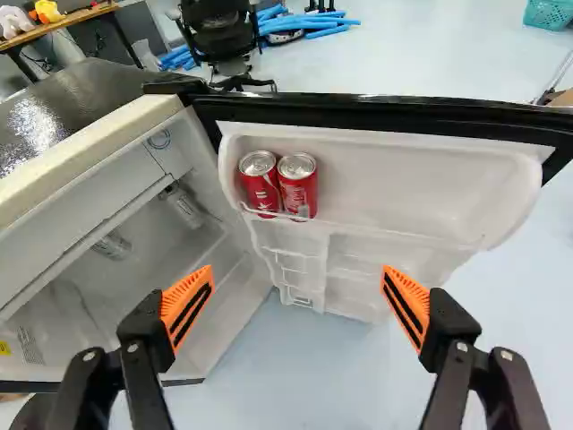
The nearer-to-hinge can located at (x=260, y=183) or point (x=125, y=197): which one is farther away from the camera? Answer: point (x=125, y=197)
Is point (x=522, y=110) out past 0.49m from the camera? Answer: Nope.
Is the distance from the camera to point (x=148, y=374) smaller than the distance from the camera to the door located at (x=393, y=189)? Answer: Yep.
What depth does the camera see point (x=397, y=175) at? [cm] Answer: 29
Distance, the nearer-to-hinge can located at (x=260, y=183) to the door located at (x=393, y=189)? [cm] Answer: 19
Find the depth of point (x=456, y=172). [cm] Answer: 27
